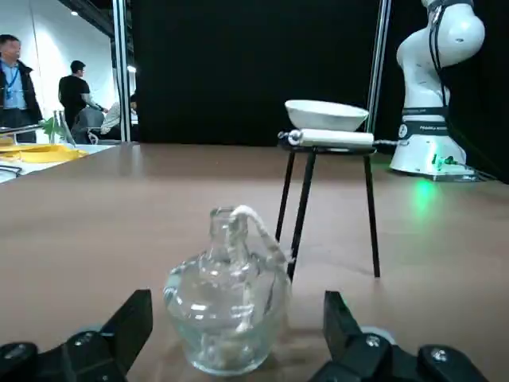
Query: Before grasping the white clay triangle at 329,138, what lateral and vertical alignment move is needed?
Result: 6.0 cm to the right, then 8.3 cm up
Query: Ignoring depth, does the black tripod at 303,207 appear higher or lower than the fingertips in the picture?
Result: higher
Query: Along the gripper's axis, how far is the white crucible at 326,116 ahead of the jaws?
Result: 7.8 cm
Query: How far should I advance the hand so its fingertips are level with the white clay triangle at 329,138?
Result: 7.8 cm
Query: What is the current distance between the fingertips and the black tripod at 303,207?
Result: 9.9 cm
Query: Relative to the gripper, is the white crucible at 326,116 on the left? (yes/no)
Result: no
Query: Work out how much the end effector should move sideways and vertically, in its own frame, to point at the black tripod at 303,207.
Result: 4.3 cm to the right, then 3.1 cm up
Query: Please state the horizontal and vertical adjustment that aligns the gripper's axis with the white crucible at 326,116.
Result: 5.7 cm to the right, then 9.8 cm up
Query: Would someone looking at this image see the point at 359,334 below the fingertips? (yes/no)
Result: yes
